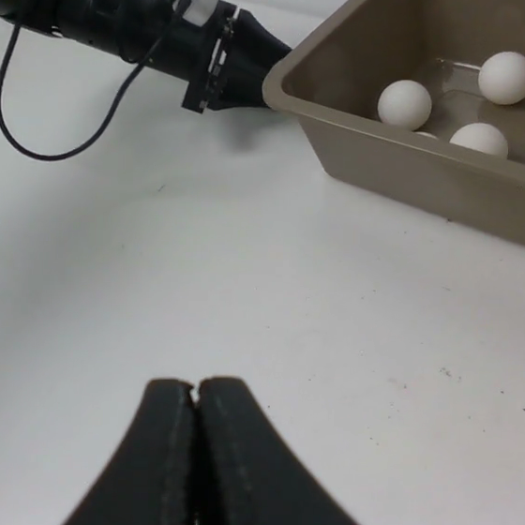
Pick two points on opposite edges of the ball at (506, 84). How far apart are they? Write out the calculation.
Real size ≈ 3.9 cm
Opposite edges: (506, 52), (506, 104)
Size in the image = 104 - 52 = 52 px
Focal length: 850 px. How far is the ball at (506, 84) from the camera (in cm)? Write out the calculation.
Distance from the camera = focal length × real size / size in the image = 850 × 3.9 / 52 = 63.8 cm
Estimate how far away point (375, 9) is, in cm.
67.1
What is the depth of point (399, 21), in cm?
69.5
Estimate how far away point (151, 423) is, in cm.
10.0
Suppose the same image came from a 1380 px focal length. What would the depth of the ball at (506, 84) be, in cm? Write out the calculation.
Distance from the camera = focal length × real size / size in the image = 1380 × 3.9 / 52 = 103.5 cm
